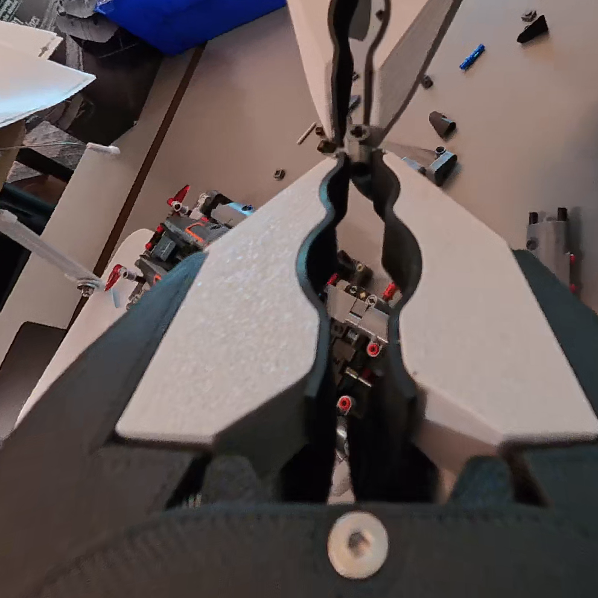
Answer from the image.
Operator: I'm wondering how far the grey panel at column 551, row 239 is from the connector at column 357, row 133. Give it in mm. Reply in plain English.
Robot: The straight-line distance between the connector at column 357, row 133 and the grey panel at column 551, row 239 is 159 millimeters.
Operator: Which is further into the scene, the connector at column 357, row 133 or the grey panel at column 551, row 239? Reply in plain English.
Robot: Looking at the connector at column 357, row 133 and the grey panel at column 551, row 239, the one further back is the grey panel.
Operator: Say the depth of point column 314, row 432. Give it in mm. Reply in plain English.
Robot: Point column 314, row 432 sits 81 millimeters from the camera.
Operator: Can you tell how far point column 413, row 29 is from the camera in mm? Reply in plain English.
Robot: From the viewpoint of this photo, point column 413, row 29 is 128 millimeters away.
